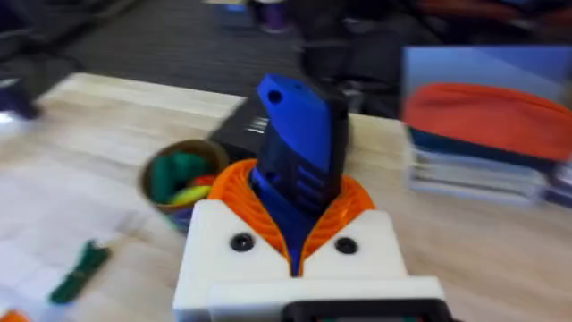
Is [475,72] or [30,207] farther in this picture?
[475,72]

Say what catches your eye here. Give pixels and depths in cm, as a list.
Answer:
- dark-green vegetable [80, 274]: 49.2 cm
- bucket [183, 179]: 52.6 cm
- screwdriver [299, 153]: 15.8 cm

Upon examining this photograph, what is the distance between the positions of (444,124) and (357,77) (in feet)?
3.225

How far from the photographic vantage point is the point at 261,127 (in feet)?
1.982

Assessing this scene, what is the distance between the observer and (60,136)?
77.7 cm

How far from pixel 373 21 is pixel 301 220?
1700 mm

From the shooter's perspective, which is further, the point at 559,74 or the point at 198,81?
the point at 198,81

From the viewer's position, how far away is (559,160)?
1.470 feet

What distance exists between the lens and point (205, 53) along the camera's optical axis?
118.06 inches

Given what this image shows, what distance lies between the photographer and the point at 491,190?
19.74 inches

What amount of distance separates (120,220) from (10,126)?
527mm

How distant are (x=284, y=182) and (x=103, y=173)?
0.627 meters

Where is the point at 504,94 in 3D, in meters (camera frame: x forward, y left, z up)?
(0.449, -0.295, 0.085)

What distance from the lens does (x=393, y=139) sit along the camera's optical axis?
2.058ft

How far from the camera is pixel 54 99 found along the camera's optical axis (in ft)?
2.958

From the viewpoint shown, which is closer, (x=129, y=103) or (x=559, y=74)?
(x=129, y=103)

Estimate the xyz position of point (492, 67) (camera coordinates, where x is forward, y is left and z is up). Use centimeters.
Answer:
(132.7, -82.3, 36.0)

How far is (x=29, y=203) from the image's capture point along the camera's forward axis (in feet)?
2.071
